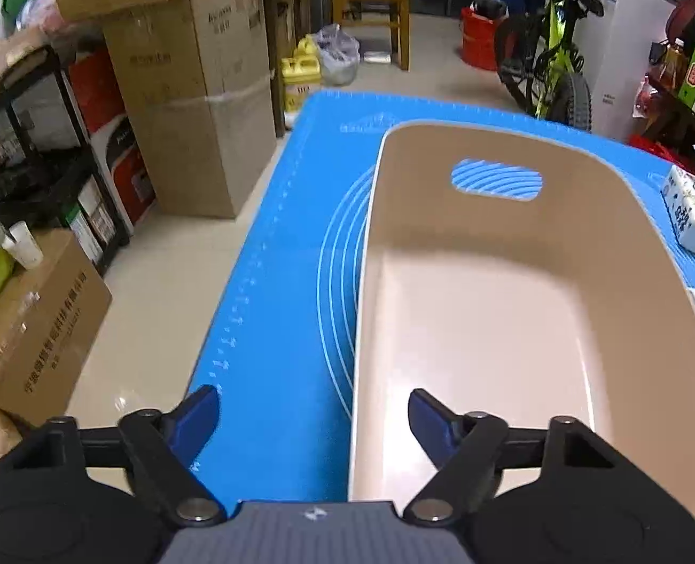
distance from the spot at x=392, y=349 to the beige bin near x=530, y=324 is roughly 11.9 cm
From the lens, the beige bin near x=530, y=324 is about 30.2 cm away.
The estimated distance from the spot at x=70, y=20 to the spot at x=313, y=220 is 70.8 cm.
Of the spot at x=298, y=84 and the spot at x=18, y=354, the one with the larger depth is the spot at x=298, y=84.
